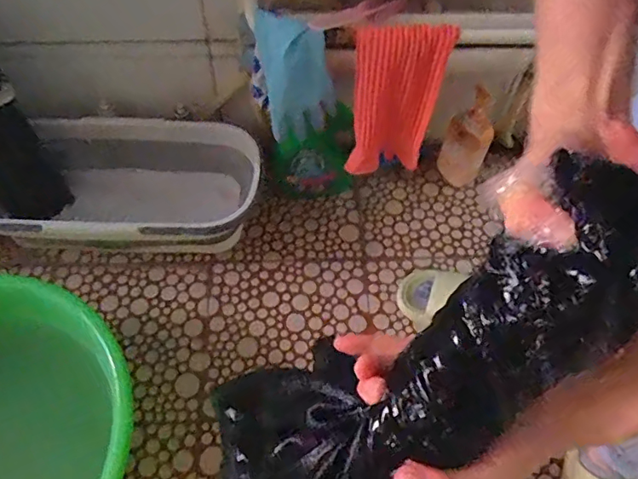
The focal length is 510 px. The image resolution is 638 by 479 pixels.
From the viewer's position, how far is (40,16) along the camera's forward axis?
2.748ft

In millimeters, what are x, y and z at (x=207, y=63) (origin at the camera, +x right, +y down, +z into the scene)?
(-216, -341, 980)

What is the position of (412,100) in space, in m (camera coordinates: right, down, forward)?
(0.144, -0.215, 0.791)

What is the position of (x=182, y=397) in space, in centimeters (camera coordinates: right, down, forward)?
(-23.6, 27.3, 88.1)

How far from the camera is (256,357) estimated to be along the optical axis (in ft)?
3.034

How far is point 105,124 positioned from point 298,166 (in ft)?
1.284

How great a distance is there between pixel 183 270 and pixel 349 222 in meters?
0.358

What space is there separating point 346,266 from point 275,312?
0.174 m

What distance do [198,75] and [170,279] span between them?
1.323 feet

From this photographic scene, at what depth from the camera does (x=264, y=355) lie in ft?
3.041

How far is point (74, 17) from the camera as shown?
0.898 metres

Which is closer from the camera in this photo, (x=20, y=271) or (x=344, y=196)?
(x=20, y=271)

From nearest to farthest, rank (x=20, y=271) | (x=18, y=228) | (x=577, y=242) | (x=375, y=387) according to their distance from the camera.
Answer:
(x=577, y=242), (x=375, y=387), (x=18, y=228), (x=20, y=271)

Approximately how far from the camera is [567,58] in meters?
0.303

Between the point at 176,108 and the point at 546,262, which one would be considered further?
the point at 176,108

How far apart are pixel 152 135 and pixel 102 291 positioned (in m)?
0.317

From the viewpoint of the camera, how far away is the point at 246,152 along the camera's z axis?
106.8cm

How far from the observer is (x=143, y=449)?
830 millimetres

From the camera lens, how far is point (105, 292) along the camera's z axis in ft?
3.187

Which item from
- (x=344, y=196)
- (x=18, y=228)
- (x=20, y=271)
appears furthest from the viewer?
(x=344, y=196)

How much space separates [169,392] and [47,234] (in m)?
0.345

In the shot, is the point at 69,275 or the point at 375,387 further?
the point at 69,275

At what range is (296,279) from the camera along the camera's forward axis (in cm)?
101.9
